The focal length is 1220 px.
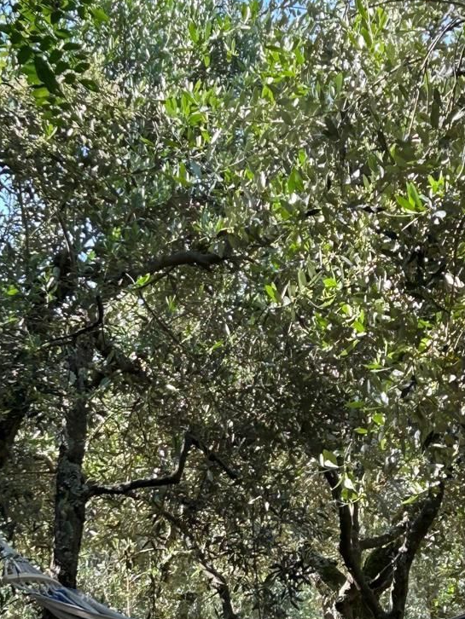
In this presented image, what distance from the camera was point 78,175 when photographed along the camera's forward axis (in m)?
5.05

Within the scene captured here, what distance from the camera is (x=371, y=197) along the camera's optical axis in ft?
11.2

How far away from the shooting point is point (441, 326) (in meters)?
3.40

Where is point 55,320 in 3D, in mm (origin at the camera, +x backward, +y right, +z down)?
(-5032, -715, 47)

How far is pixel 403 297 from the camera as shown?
3.33m

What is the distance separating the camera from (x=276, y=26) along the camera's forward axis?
4.44 m

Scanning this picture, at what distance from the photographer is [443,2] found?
9.89ft

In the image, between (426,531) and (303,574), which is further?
(426,531)

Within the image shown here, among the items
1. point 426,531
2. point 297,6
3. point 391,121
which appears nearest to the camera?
point 391,121

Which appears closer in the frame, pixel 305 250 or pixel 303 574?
pixel 305 250

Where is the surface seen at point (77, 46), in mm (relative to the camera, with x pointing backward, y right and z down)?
(-3667, -447, -758)

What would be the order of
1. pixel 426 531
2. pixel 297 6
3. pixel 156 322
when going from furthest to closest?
1. pixel 426 531
2. pixel 156 322
3. pixel 297 6

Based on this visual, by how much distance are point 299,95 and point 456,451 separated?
3.83 feet

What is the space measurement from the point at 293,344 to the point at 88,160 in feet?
3.83

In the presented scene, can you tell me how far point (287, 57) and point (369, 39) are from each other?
286 mm

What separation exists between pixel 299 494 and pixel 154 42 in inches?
98.1

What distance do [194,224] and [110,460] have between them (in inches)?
84.5

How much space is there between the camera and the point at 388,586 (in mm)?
7980

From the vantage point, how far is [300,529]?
18.0 feet

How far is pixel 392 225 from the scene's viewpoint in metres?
3.31

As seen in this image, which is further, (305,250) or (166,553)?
(166,553)

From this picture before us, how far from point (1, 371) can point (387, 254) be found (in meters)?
1.93

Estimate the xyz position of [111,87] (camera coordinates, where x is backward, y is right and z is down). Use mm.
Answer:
(-5654, -539, -992)
